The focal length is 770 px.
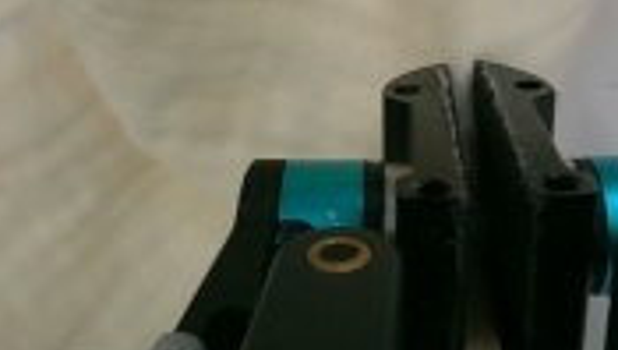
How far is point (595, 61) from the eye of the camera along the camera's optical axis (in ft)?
0.411

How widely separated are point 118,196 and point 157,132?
12 mm

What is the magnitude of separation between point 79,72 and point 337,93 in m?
0.054

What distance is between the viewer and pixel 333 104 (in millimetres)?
121

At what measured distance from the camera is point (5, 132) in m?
0.143

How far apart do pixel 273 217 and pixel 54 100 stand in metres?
0.076

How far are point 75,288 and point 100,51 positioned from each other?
4.3 cm

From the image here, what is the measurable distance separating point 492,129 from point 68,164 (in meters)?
0.079

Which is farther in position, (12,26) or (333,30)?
(12,26)

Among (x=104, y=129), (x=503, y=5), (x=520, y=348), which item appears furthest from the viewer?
(x=104, y=129)

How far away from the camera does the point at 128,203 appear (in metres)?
0.131

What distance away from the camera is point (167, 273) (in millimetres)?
120

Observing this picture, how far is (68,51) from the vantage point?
0.490ft

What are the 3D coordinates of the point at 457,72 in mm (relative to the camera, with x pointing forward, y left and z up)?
(115, -23, 16)

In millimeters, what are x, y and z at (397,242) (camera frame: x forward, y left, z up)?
(80, -9, -7)

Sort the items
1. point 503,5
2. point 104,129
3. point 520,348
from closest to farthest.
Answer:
point 520,348 → point 503,5 → point 104,129

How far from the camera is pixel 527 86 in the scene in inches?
3.85

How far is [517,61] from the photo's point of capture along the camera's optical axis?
11.2cm

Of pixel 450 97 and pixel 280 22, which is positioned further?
pixel 280 22

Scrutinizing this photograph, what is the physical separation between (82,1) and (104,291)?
2.16 inches

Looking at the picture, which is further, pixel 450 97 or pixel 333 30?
pixel 333 30

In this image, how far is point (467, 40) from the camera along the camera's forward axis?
11.7 centimetres

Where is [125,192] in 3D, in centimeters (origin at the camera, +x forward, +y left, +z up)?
(13.3, 3.1, -0.3)
